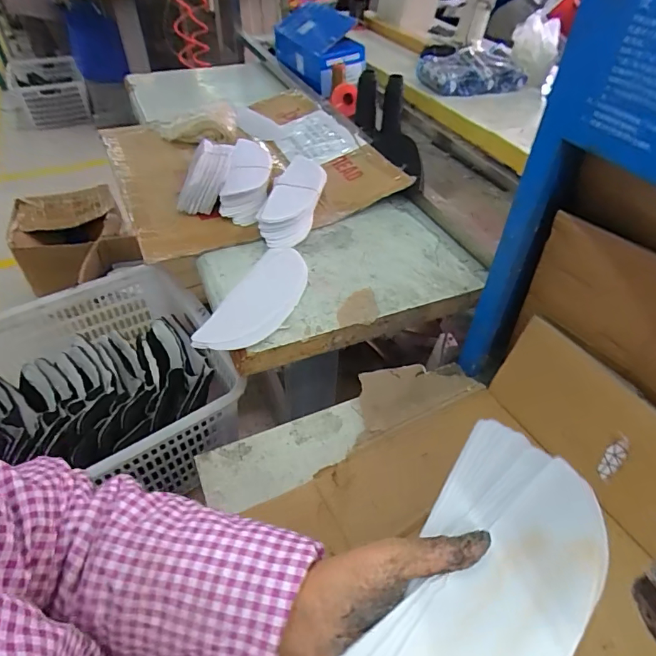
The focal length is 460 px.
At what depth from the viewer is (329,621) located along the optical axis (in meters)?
0.265

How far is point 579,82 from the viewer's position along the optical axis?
1.230 ft

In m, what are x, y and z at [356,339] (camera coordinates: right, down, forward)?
(0.040, 0.016, 0.643)

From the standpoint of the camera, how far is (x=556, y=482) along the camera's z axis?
0.301 metres

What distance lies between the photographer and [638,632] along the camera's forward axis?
0.412 m

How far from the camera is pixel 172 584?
0.915 ft

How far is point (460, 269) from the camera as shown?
0.719 metres

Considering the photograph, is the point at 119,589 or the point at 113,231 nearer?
the point at 119,589

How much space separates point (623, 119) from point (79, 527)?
487mm

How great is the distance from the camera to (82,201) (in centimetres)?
166.8

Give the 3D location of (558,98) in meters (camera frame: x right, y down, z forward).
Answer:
(0.197, -0.197, 0.398)

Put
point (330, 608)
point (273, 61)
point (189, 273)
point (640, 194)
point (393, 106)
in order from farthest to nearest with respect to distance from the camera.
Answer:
point (273, 61) > point (189, 273) > point (393, 106) > point (640, 194) > point (330, 608)

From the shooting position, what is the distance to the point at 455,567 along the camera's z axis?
0.877ft

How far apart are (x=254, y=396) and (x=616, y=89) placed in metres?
1.268

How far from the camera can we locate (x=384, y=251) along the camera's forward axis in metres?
0.752

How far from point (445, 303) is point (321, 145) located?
19.34 inches

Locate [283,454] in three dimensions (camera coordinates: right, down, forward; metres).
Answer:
(-0.053, 0.150, 0.550)

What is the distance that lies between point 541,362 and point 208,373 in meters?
0.563

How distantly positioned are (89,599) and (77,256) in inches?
54.38

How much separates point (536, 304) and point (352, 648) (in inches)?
16.69

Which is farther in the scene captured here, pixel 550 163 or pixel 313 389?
pixel 313 389

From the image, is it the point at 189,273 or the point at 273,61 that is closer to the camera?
the point at 189,273

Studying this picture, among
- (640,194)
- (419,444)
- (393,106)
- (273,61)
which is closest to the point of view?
(640,194)
